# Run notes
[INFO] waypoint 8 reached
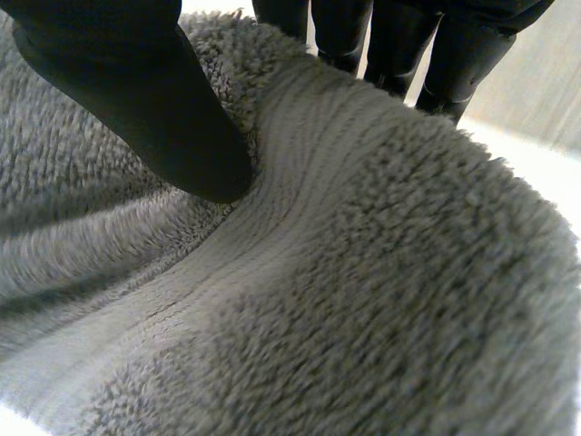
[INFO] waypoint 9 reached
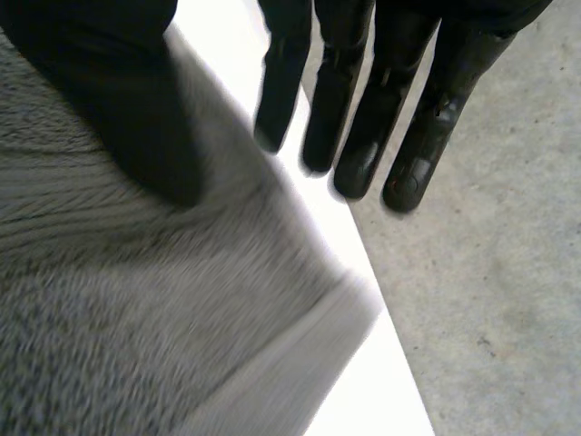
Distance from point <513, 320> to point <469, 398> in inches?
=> 4.8
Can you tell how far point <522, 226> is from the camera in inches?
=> 18.1
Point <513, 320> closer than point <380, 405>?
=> nope
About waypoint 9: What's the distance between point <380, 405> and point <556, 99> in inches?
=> 17.0
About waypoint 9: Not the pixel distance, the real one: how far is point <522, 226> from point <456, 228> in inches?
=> 3.1
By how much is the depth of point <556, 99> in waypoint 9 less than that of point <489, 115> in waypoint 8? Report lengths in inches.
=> 5.2
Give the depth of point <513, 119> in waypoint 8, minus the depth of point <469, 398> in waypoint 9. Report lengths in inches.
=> 3.0
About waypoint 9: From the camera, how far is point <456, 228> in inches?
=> 19.4
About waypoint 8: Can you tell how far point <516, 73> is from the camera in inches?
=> 21.2
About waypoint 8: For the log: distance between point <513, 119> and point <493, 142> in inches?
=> 3.0
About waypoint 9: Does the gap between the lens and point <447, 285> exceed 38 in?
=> nope
